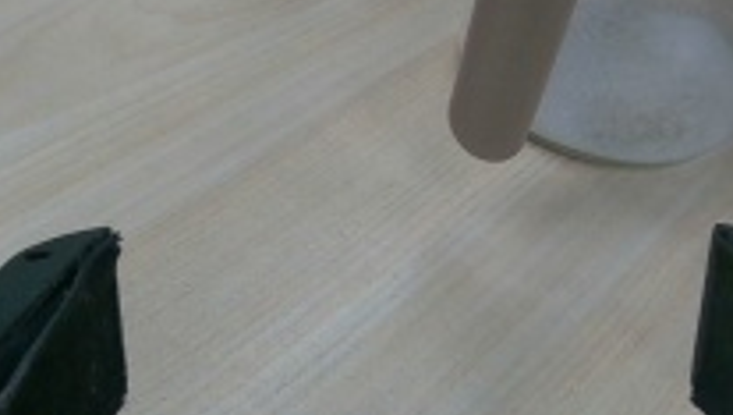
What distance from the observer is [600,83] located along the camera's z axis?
173 mm

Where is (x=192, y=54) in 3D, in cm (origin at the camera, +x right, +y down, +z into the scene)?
(-4.7, -4.1, 20.7)

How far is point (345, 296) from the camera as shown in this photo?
0.526 ft

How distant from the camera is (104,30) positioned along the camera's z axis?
211mm

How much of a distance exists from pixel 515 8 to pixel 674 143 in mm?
73

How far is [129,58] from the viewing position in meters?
0.204

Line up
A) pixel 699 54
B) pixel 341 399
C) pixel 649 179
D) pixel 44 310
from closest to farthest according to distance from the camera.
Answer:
pixel 44 310 → pixel 341 399 → pixel 699 54 → pixel 649 179

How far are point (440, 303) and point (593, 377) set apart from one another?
0.110ft

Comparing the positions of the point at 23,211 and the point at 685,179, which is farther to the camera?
the point at 685,179

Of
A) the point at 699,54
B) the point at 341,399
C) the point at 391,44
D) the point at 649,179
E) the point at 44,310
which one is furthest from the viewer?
the point at 391,44

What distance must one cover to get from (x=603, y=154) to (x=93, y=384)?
13.8cm

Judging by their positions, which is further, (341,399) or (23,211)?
(23,211)

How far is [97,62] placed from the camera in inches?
7.96

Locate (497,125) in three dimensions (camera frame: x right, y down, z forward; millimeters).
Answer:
(25, -16, 150)

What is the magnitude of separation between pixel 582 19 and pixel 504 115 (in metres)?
0.033

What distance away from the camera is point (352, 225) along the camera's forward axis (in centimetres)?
17.3

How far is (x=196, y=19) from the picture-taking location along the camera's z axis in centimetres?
21.8

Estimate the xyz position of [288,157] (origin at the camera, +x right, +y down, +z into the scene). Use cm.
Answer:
(-1.9, -1.2, 18.5)

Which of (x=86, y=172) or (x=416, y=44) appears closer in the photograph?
(x=86, y=172)

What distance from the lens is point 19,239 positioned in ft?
0.534

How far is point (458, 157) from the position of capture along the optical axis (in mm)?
190

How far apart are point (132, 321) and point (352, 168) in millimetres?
63

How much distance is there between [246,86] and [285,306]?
6.9 centimetres
